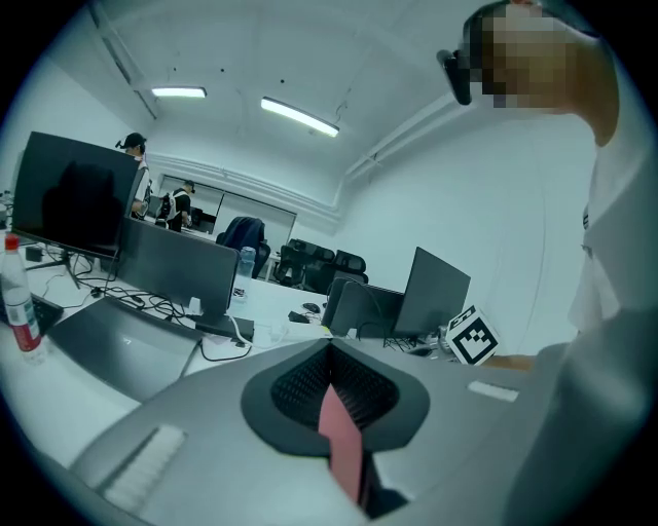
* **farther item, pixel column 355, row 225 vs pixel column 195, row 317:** Pixel column 355, row 225
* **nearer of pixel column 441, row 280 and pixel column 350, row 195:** Pixel column 441, row 280
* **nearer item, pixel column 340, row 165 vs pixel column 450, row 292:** Pixel column 450, row 292
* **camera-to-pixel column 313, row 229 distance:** 3.6 metres
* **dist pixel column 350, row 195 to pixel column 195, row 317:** 3.7 metres
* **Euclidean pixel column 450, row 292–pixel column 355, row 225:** 2.4 metres
